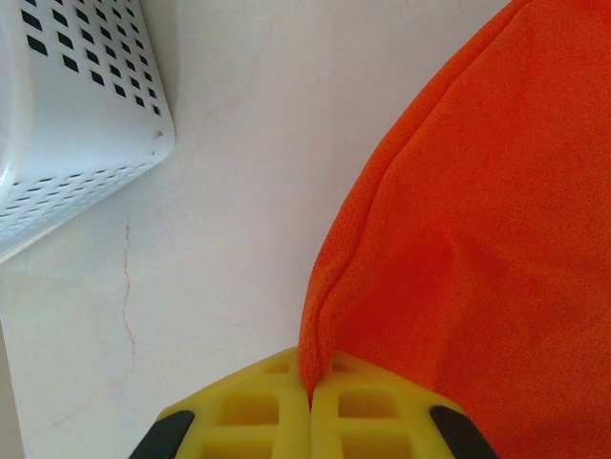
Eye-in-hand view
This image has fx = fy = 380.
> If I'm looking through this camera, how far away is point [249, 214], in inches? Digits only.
7.9
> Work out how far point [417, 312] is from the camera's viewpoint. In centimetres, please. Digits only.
15.2
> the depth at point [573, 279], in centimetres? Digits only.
13.6
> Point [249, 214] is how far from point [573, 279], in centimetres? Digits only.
14.6
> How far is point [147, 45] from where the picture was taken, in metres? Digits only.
0.218
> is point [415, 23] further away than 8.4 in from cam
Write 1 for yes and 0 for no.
0
